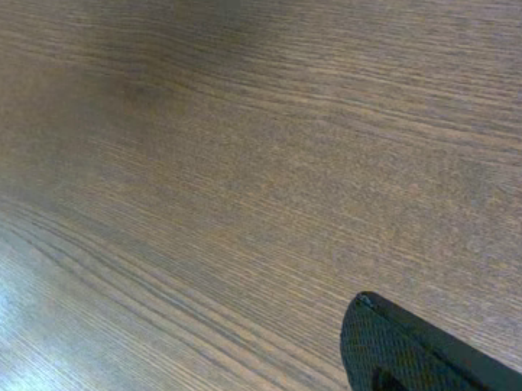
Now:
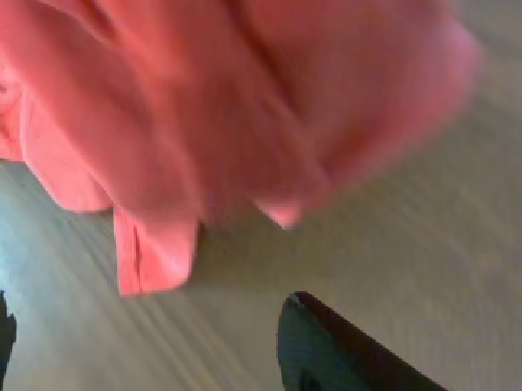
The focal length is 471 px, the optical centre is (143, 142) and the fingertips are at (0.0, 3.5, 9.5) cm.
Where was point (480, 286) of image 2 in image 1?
[325, 117]
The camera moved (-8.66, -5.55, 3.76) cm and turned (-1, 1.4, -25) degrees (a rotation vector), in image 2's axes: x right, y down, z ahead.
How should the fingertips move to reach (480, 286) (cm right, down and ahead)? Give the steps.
Match in image 1: (325, 117)
Lens distortion: small
With the camera's turn undone = (325, 117) rotated by (1, -1.4, 25) degrees = (308, 185)
Parallax in x = 308 - 480 = -172 px
Pixels from centre = 308 - 143 = 165 px
Depth = (focal length * move right - pixels from centre * move ahead) / parallax = (471 * (-8.66) - 165 * 3.76) / (-172) = (-4078.86 - 620.4) / (-172) = -4699.26 / (-172) = 27.3 cm
Right of the camera ≈ 19.8 cm
Down from the camera ≈ 8.4 cm
From the fingertips = (right, down, depth) - fingertips = (19.8, 8.4, 27.3) - (0.0, 3.5, 9.5) = (19.8, 4.9, 17.8) cm
Between the fingers? no
